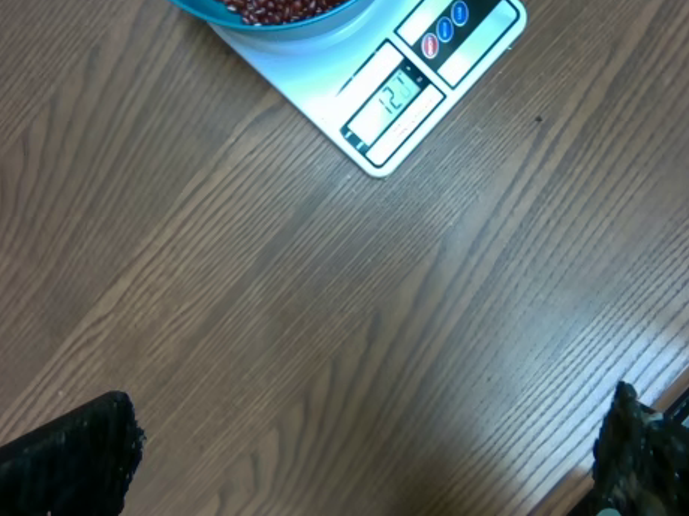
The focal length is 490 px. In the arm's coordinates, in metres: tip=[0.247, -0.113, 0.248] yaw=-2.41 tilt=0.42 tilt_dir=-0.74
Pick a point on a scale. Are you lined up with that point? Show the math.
Scale: at (376, 75)
Going straight down, the gripper lands at: (391, 282)
Gap right in the picture ≈ -0.011 m
Gap up in the picture ≈ 0.142 m
Picture right, in the arm's axes = (cos(yaw), sin(yaw)) = (cos(-2.41), sin(-2.41)) = (-0.744, -0.668)
Picture up, in the arm's axes = (-sin(yaw), cos(yaw)) = (0.668, -0.744)
Move = gap right × picture right + gap up × picture up = -0.011 × (-0.744, -0.668) + 0.142 × (0.668, -0.744) = (0.103, -0.098) m
New position = tip + move = (0.247, -0.113) + (0.103, -0.098) = (0.350, -0.211) m
Distance to move = √(0.103² + (-0.098)²) = 0.142 m
Lined up (within 0.02 m)? 0.142 ≥ 0.02, so no
